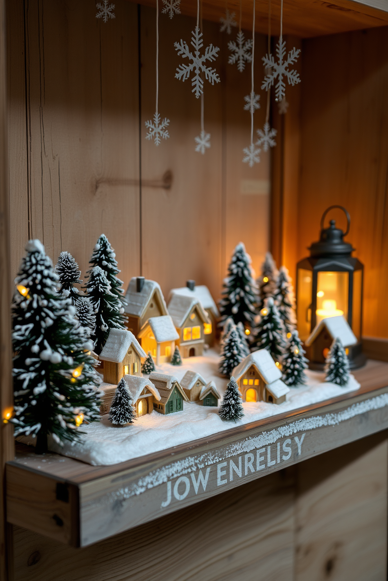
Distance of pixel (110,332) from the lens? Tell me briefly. The z-distance from the camera to pixel (110,332) is 121 cm.
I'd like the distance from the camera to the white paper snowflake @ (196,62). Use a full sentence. The camera sees the white paper snowflake @ (196,62) at a depth of 120 cm.
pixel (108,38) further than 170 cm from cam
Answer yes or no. no
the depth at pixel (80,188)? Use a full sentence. Seen from the camera, pixel (80,188) lies at a depth of 129 cm.
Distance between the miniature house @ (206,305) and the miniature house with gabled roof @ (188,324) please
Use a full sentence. As the crow flies, the miniature house @ (206,305) to the miniature house with gabled roof @ (188,324) is 8 cm.
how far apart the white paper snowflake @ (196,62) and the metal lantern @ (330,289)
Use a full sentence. The straight-line distance between the white paper snowflake @ (196,62) and the metal lantern @ (330,289) is 42 cm.
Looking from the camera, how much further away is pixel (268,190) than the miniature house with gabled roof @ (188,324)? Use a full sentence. Measured from the camera, pixel (268,190) sits behind the miniature house with gabled roof @ (188,324) by 22 cm.
